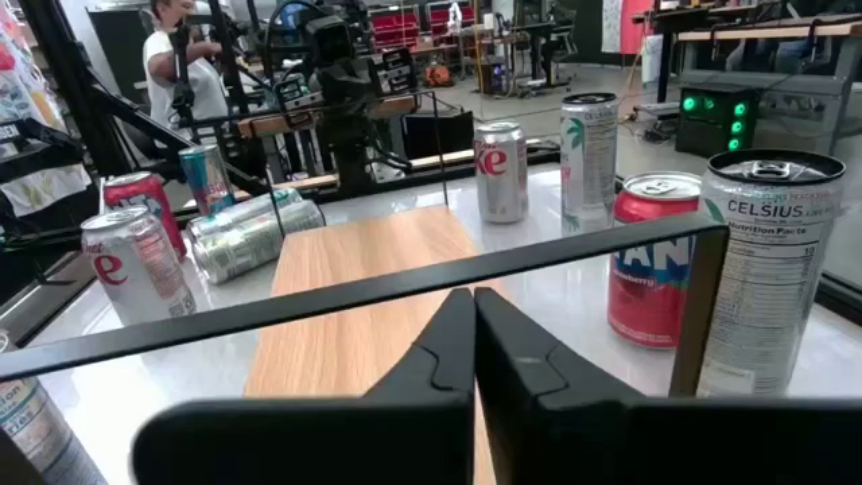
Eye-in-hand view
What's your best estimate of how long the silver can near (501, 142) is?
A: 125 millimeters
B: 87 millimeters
A: 125 millimeters
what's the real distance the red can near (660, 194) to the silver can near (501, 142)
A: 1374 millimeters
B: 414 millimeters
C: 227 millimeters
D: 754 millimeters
C: 227 millimeters
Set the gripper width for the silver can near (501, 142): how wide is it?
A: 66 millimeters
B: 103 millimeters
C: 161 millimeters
A: 66 millimeters
